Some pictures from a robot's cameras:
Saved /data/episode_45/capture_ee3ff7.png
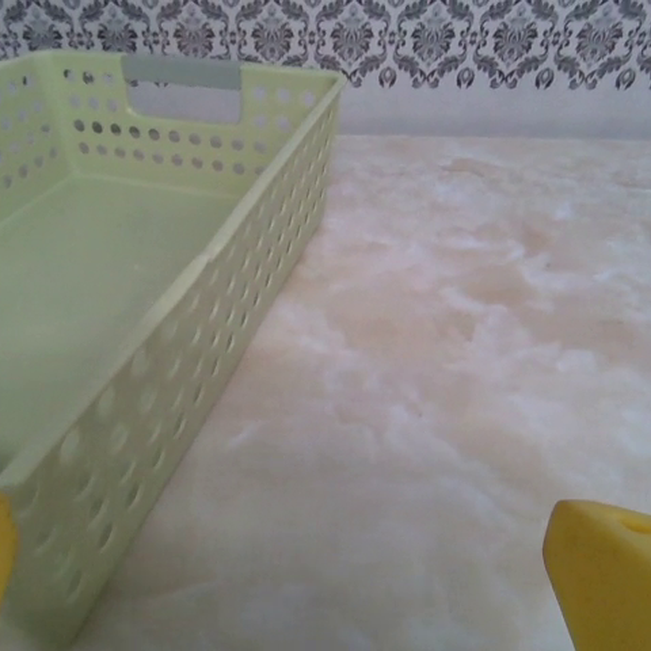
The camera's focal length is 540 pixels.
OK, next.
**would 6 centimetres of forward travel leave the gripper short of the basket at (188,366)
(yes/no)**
Yes

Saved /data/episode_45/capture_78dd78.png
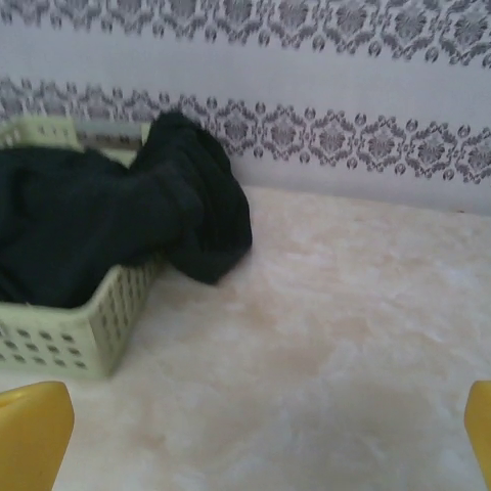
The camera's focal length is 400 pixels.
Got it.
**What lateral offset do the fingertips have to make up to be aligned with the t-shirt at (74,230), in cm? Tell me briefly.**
Maybe 13.8 centimetres to the left.

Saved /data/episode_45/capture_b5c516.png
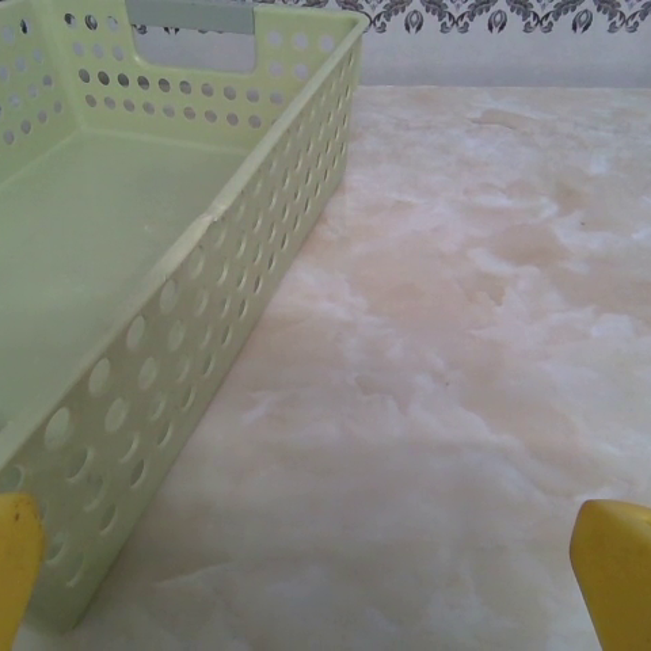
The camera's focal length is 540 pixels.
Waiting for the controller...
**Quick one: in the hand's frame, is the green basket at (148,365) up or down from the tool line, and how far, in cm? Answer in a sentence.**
Offset is 0.4 centimetres up.

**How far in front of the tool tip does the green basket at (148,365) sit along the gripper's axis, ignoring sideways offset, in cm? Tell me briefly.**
About 4.9 centimetres, forward only.

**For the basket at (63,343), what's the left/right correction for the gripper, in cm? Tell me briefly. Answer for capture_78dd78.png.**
Just about 13.3 centimetres to the left.

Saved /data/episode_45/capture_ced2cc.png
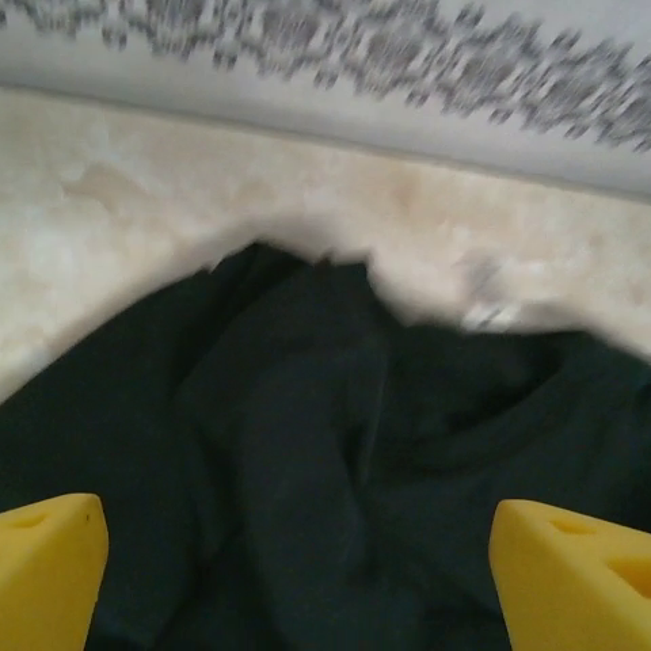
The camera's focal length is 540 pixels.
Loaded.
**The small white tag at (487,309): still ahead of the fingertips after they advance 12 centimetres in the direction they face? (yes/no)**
Yes

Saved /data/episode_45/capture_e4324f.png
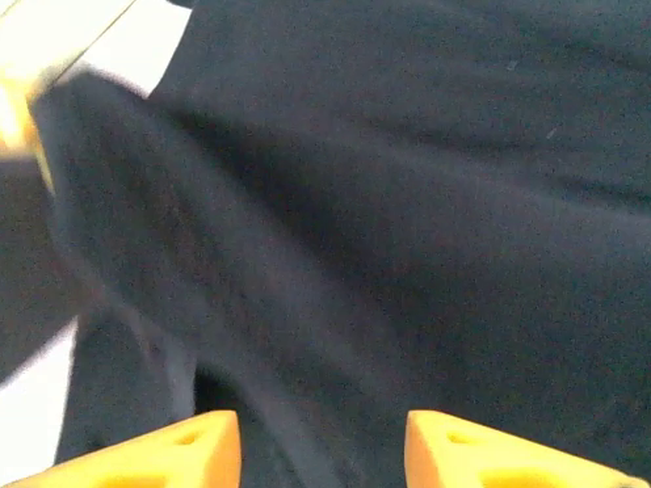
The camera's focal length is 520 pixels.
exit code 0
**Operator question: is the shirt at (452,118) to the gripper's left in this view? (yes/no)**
No

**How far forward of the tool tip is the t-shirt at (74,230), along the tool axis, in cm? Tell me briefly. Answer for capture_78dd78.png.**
Looks like 19.5 centimetres.

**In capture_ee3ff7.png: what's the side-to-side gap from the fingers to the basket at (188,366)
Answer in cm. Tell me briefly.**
Best guess: 2.9 centimetres to the left.

